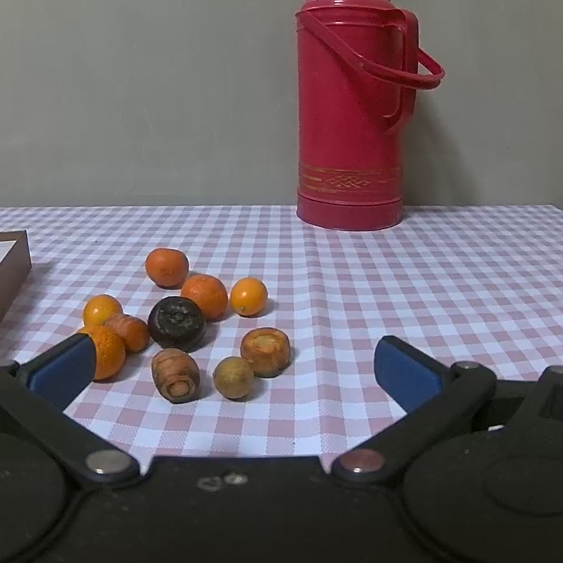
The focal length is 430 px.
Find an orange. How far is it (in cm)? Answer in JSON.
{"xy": [207, 291], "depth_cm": 33.8}
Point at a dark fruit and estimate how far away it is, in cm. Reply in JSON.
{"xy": [175, 323], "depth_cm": 30.2}
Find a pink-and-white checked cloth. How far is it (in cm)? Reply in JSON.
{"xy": [521, 291], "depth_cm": 35.2}
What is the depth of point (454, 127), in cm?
62.4
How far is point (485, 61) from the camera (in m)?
0.580
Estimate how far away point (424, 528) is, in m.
0.040
